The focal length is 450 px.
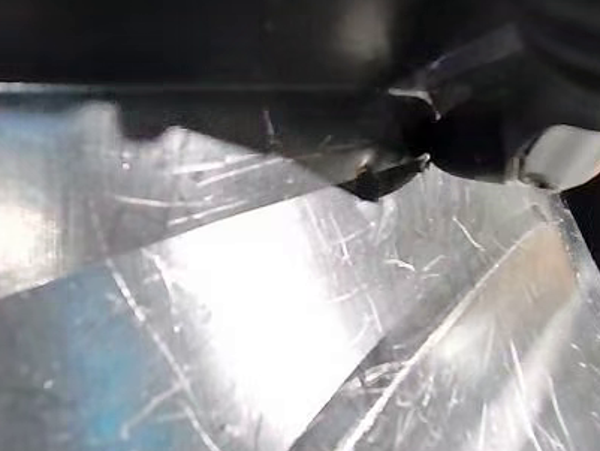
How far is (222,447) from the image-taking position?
6.4cm

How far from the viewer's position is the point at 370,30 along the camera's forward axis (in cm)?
9.0

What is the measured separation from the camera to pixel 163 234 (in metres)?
0.07

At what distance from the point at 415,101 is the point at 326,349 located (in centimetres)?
6.1

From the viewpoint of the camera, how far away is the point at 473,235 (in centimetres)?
12.2

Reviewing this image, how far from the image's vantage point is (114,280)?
66mm

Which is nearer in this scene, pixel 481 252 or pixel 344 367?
pixel 344 367

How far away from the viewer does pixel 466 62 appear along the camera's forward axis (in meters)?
0.08

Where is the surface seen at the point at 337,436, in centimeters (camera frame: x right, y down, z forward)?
(0.6, 3.4, 7.6)

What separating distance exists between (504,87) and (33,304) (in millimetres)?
76

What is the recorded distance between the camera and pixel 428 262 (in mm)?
101

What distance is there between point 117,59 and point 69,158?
21 mm

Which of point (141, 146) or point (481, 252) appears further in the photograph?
point (481, 252)

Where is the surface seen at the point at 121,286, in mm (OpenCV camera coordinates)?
(-26, 9, 66)

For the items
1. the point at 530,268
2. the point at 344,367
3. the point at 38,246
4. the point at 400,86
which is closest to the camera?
the point at 38,246

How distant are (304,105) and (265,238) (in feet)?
0.09

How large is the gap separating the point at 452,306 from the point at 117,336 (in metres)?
0.07

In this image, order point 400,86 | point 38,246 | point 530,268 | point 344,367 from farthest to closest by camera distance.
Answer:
point 530,268
point 400,86
point 344,367
point 38,246

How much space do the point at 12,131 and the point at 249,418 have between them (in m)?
0.06

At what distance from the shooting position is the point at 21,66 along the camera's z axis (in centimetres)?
7.3

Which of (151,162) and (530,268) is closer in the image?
(151,162)

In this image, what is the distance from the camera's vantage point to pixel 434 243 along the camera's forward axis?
10.6cm

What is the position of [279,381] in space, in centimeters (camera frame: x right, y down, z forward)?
(-0.4, 2.6, 7.7)
